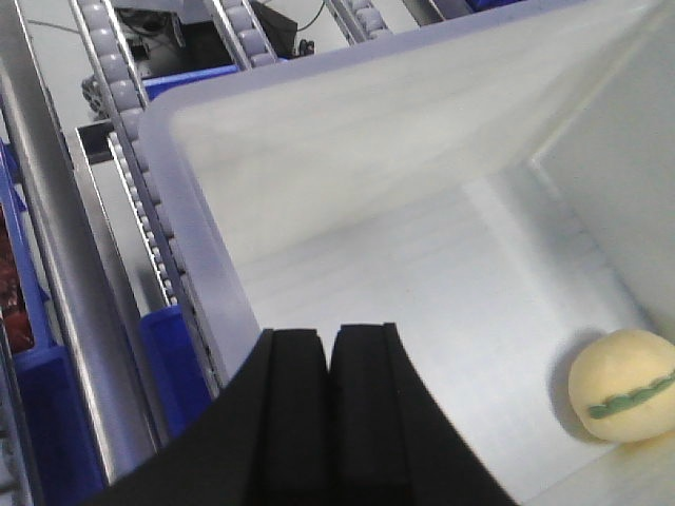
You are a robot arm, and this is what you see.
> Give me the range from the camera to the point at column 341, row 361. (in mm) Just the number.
99
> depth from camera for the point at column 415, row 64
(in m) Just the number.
0.298
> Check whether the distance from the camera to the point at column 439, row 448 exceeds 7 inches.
No
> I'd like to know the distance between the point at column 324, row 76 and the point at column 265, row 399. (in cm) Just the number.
21.4
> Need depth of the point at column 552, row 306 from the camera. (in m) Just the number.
0.461
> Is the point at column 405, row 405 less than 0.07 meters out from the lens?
No
